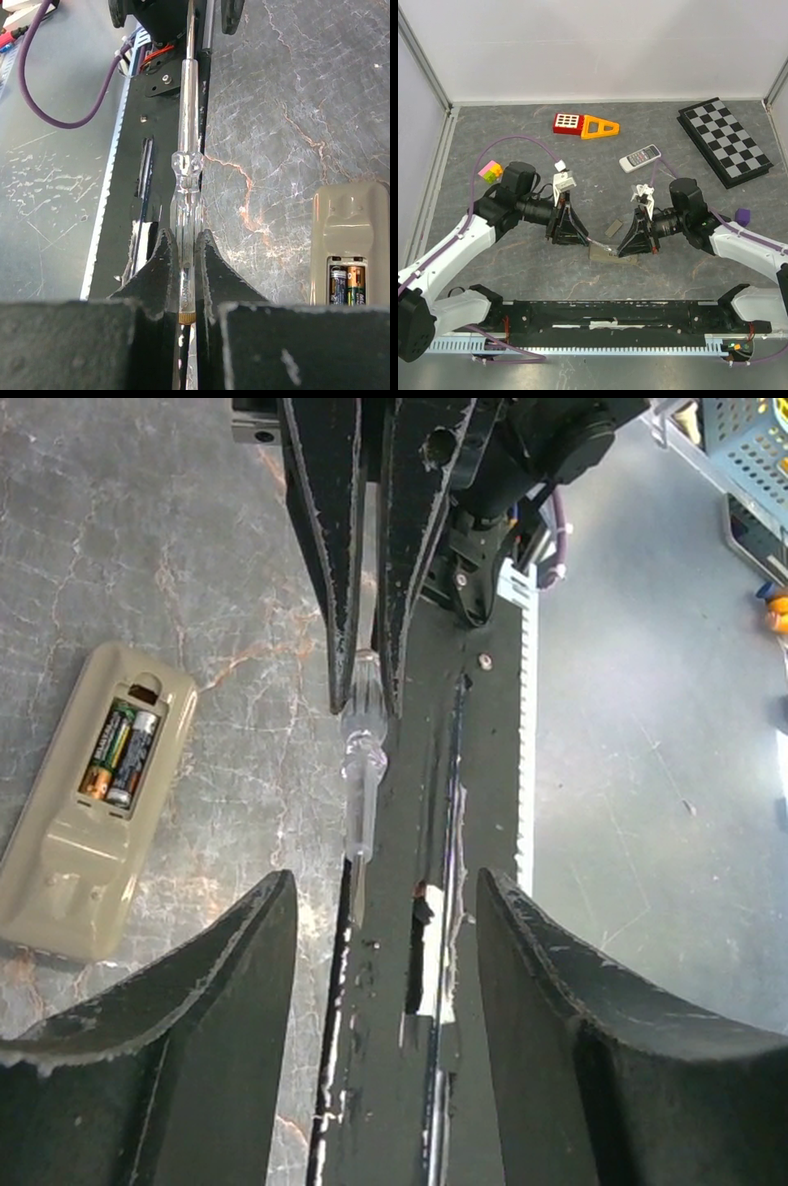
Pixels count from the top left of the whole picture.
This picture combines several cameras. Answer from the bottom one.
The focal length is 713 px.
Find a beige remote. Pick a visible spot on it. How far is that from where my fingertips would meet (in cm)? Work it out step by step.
Where the fingertips would meet: pixel (382, 883), depth ≈ 14.9 cm
Beige remote: pixel (70, 844), depth ≈ 26.6 cm
Forward = object depth - fingertip depth = 26.6 - 14.9 = 11.7 cm
Right of the fingertips ≈ -11.9 cm
Down from the fingertips ≈ 0.0 cm
Distance = √(forward² + right² + down²) = √(11.7² + (-11.9)² + 0.0²) = 16.7 cm
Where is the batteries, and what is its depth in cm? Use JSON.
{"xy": [115, 749], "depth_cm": 29.0}
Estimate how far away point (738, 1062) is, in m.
0.04
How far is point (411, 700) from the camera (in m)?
0.42
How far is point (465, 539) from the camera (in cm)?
46.6
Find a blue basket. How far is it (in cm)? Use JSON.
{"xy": [775, 447], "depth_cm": 74.4}
